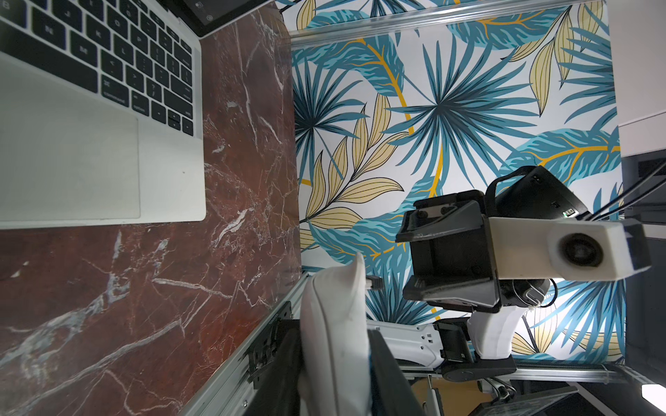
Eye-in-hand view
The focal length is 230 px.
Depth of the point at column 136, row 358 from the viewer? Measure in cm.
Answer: ~20.7 centimeters.
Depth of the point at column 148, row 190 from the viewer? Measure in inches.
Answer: ~8.5 inches.
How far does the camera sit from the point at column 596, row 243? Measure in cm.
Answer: ~14.2 centimeters.
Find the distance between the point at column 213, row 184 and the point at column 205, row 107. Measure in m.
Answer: ~0.097 meters.
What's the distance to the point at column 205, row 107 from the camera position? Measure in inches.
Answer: ~12.3 inches.
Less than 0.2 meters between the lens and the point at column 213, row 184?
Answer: No.
